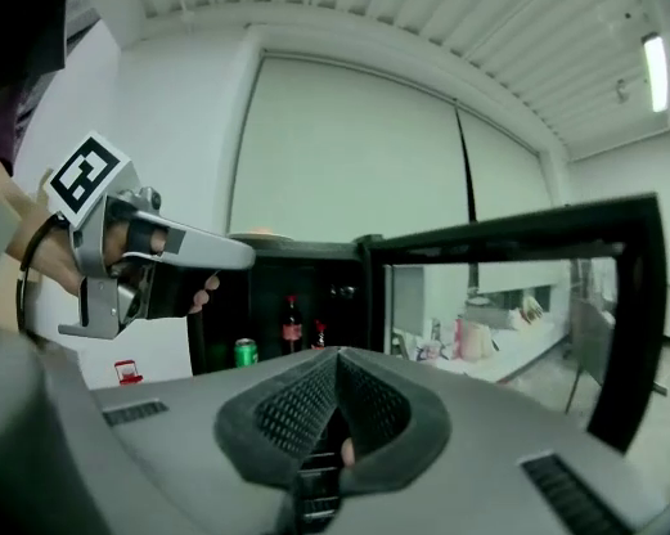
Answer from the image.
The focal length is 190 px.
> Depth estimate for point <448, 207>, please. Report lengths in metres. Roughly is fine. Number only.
1.30
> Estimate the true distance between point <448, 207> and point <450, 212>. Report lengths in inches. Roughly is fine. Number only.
2
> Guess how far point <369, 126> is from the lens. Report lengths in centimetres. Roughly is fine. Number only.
114
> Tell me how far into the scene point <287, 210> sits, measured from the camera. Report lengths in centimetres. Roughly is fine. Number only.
102
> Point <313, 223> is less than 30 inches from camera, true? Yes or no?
no
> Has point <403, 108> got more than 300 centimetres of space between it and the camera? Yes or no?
no
